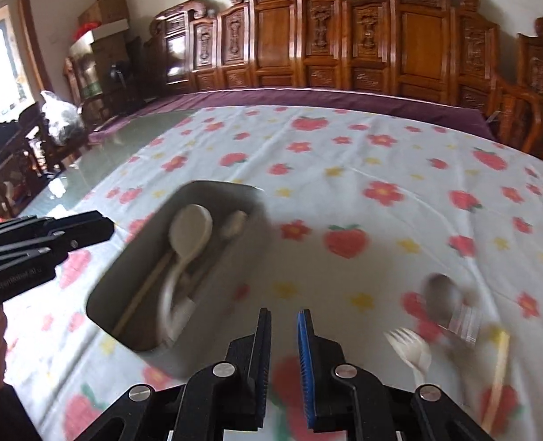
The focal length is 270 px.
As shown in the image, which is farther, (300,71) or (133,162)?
(300,71)

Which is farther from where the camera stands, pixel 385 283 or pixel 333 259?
pixel 333 259

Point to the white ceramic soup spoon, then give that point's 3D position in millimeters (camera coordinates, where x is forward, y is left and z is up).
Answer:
(189,236), at (298, 93, -17)

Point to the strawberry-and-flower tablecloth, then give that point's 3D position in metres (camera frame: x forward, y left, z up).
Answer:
(375, 165), at (0.403, -0.161, 0.089)

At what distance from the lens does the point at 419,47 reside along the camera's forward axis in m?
0.872

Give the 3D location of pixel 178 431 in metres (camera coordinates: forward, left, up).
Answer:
(0.048, 0.023, -0.049)

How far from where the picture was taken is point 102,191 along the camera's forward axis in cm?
49.8

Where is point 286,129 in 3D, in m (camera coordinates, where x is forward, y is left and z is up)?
(0.546, -0.030, 0.190)

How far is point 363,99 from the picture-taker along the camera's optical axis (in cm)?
98.5

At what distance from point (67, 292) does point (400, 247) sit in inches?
17.43

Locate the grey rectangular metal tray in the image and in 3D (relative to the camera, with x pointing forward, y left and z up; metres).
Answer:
[220,289], at (0.230, 0.045, -0.059)

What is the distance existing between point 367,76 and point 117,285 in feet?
4.040

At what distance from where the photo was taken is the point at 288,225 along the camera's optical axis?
0.326 metres

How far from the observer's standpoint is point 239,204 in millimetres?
328

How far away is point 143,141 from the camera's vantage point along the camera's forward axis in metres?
0.669

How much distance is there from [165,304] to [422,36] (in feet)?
4.261

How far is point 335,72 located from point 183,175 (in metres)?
1.001

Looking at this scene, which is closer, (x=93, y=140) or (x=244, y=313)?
(x=244, y=313)

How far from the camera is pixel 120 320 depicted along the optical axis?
0.249 metres

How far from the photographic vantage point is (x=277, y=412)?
0.172 metres
